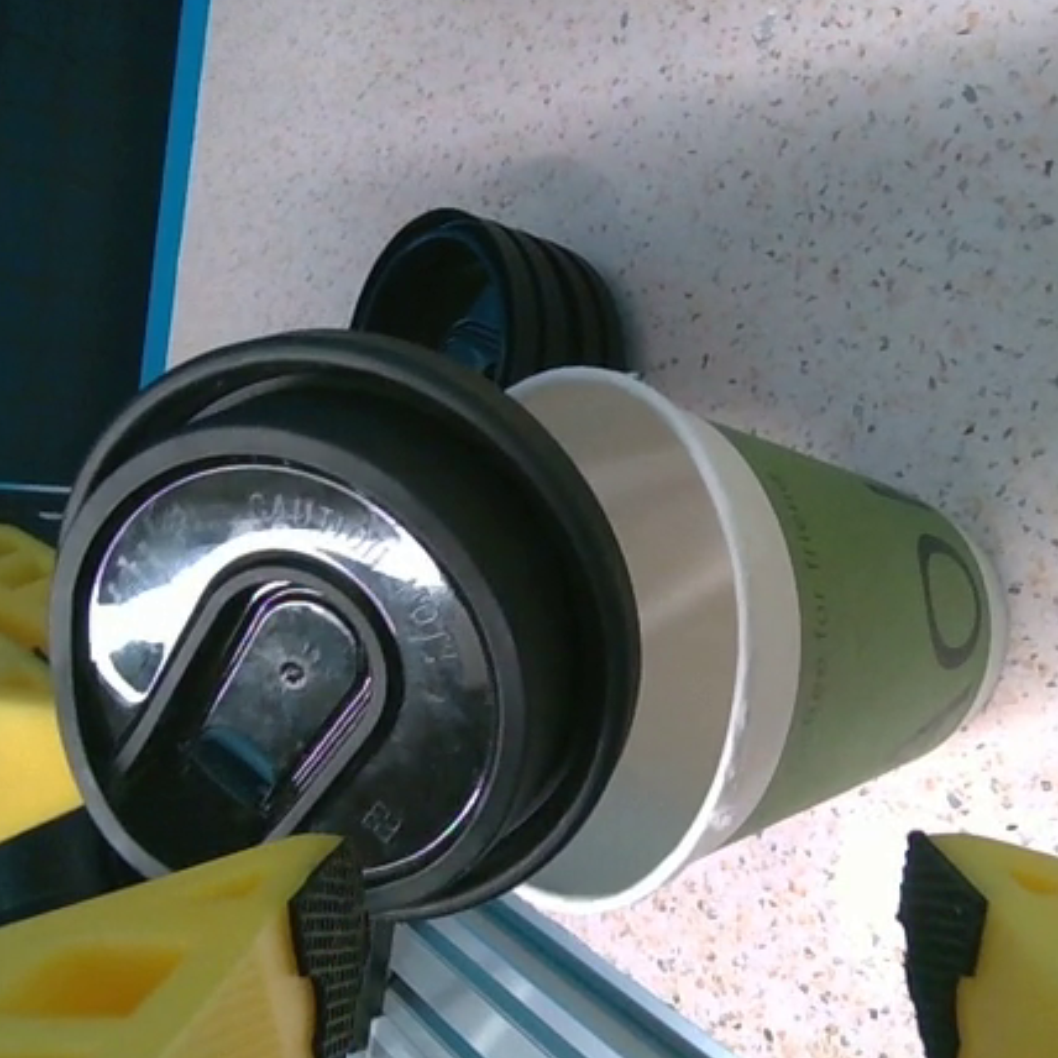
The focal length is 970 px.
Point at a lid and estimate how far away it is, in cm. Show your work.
Location: (342, 577)
Opposite edges: (59, 571), (634, 668)
Size in the image = sqrt((634 - 59)^2 + (668 - 571)^2) = 583 px
Actual size ≈ 7.8 cm
Distance from the camera = focal length * actual size / size in the image = 970 * 7.8 / 583 = 13.0 cm
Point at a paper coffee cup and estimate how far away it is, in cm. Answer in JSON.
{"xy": [819, 614], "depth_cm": 14.4}
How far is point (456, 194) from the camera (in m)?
0.384
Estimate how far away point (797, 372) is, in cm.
26.1
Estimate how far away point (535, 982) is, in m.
0.325
